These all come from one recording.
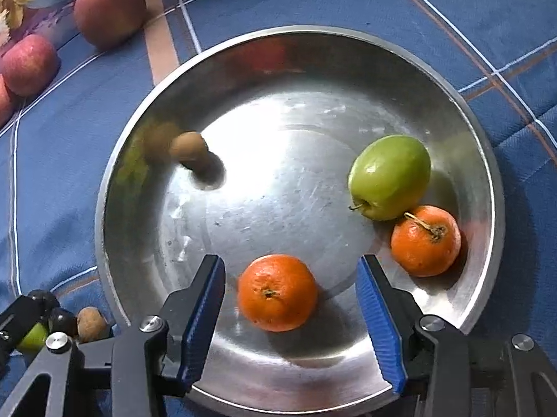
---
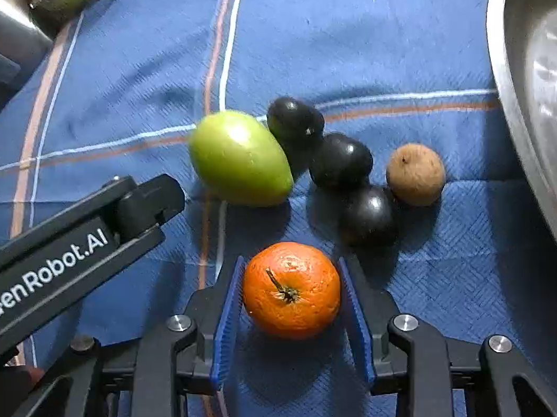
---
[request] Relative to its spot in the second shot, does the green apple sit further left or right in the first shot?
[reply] Right
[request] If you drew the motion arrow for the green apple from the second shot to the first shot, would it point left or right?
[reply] Right
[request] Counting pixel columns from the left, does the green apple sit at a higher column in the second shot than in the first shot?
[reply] No
